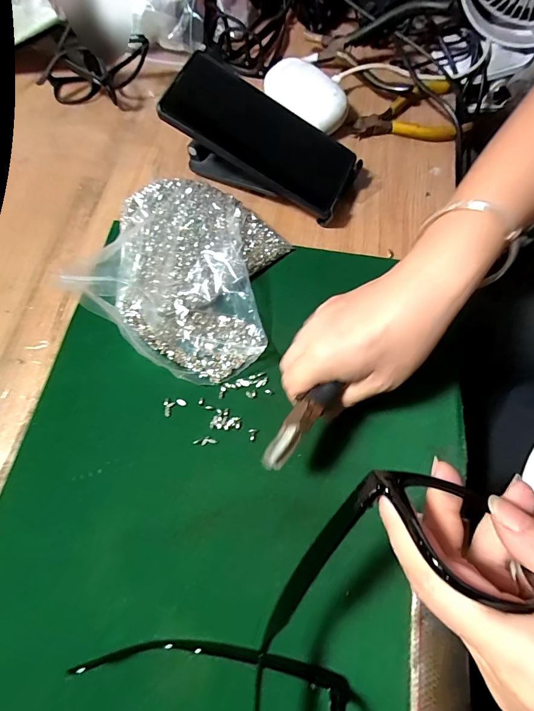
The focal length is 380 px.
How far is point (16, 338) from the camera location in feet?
1.027

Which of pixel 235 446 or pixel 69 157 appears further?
pixel 69 157

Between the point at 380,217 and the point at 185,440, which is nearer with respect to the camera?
the point at 185,440

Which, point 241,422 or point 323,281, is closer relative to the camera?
point 241,422

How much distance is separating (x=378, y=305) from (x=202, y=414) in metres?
0.149

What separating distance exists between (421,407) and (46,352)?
0.297 metres

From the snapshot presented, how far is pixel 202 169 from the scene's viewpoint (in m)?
0.369

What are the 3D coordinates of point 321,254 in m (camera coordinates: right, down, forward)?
(0.048, -0.089, 0.334)

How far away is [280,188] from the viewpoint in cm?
32.3

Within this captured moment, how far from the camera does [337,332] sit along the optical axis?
0.718ft

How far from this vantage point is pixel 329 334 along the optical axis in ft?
0.727

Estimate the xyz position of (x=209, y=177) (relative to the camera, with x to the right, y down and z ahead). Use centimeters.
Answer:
(-5.5, -17.3, 36.8)

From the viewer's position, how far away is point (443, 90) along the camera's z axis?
40.2cm

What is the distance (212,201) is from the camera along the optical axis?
32.1cm

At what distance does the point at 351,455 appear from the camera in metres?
0.270

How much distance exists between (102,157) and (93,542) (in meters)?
0.360

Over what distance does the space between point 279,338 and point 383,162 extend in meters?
0.215

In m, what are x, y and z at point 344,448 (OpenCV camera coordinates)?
(0.055, 0.067, 0.273)

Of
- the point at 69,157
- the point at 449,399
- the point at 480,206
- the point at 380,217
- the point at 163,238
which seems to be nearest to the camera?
the point at 480,206

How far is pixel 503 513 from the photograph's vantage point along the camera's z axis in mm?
152

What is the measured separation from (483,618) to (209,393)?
21.0cm

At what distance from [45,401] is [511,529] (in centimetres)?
30.5

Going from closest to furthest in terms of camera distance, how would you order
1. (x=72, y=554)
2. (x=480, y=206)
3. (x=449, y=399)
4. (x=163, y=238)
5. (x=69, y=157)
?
(x=480, y=206) < (x=72, y=554) < (x=449, y=399) < (x=163, y=238) < (x=69, y=157)
